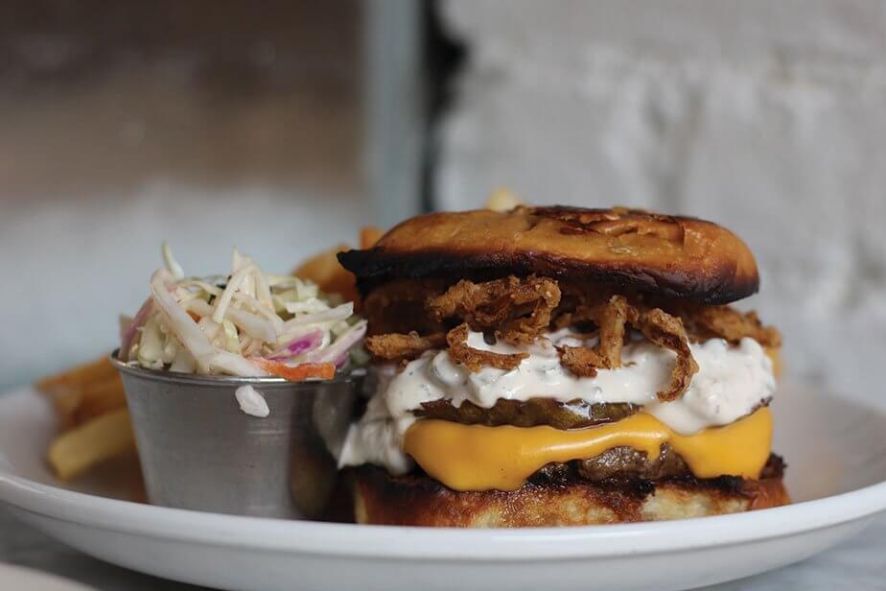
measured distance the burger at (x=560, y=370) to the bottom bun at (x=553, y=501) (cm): 3.3
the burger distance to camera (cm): 44.5
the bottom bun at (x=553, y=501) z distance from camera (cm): 44.0
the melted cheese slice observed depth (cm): 43.8
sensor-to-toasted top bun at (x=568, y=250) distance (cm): 43.7
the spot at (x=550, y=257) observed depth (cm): 43.6
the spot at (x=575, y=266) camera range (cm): 43.5
